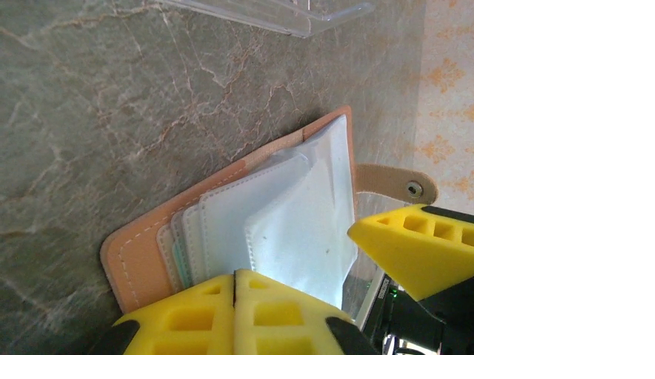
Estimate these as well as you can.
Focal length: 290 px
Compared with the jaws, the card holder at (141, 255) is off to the left.
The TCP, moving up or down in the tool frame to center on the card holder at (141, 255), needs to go 0.021 m up.
